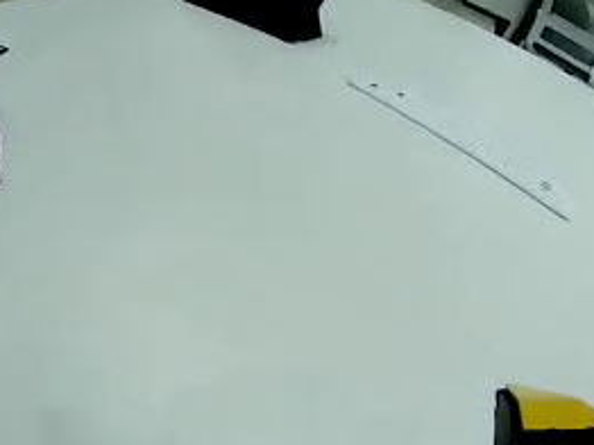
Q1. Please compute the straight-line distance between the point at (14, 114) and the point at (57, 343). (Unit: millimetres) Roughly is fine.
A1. ~246 millimeters

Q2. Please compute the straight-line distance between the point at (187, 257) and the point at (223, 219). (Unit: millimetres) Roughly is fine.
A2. ~46 millimeters

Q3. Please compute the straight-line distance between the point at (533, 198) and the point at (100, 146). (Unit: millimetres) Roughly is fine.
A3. ~420 millimeters

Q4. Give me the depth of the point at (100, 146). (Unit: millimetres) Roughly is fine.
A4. The point at (100, 146) sits about 359 millimeters away.

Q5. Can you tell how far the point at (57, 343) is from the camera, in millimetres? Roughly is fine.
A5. I'd say 226 millimeters.

